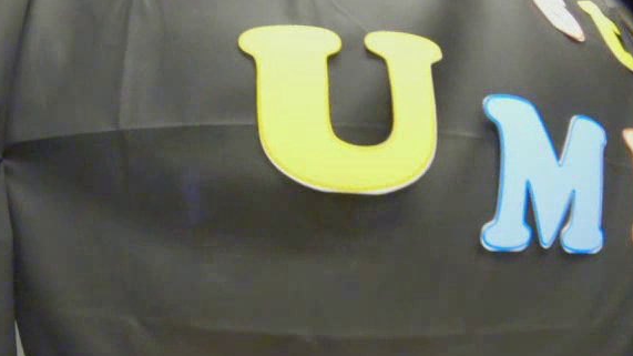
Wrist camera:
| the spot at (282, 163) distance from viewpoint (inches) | 22.6 |
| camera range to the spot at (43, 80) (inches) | 22.7 |
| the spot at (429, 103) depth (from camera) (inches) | 23.4 |
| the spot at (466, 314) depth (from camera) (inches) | 23.4 |
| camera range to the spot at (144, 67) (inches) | 23.3 |
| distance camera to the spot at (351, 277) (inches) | 23.1 |
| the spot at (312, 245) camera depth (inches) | 23.0 |
